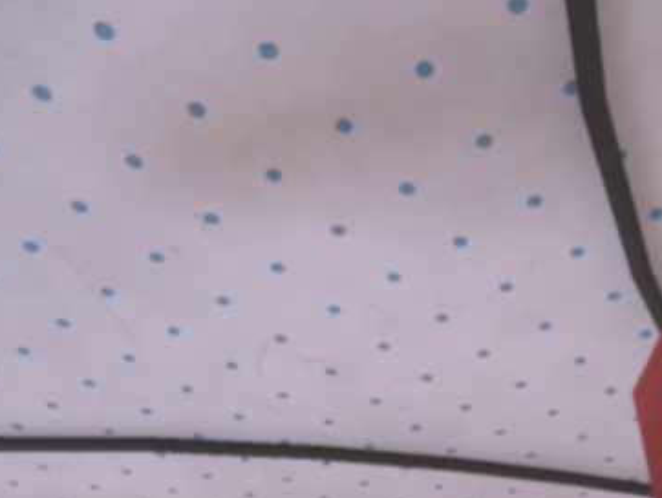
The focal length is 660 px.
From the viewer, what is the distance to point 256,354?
163 mm

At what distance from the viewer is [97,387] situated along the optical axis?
179mm

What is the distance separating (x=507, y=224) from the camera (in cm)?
12.7

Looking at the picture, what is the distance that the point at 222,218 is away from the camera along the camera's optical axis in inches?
5.23

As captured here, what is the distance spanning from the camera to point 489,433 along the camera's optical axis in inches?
7.17

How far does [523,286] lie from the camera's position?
0.455ft

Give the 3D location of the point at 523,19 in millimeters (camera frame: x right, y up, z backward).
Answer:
(29, 34, -98)

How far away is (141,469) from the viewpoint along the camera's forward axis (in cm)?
21.0

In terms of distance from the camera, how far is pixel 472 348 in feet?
0.510

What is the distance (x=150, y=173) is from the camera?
12.7 centimetres
